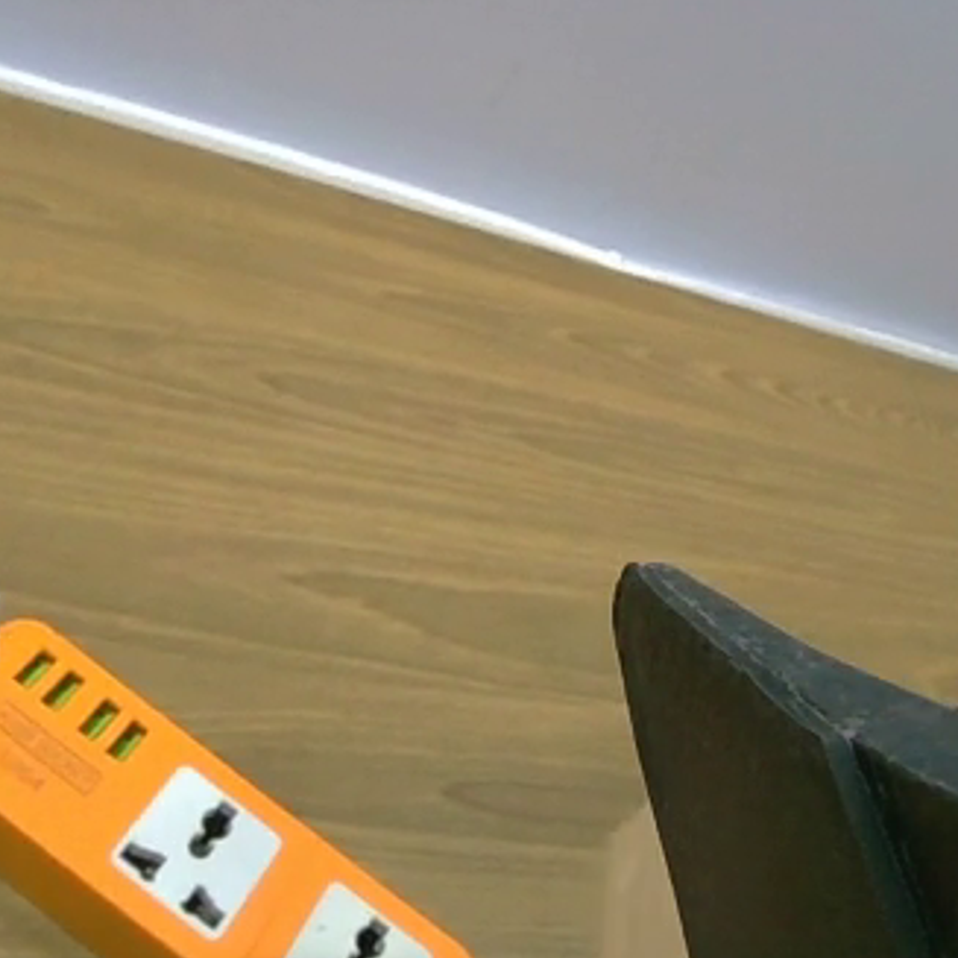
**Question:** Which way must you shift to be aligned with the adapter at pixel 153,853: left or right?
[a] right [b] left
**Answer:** b

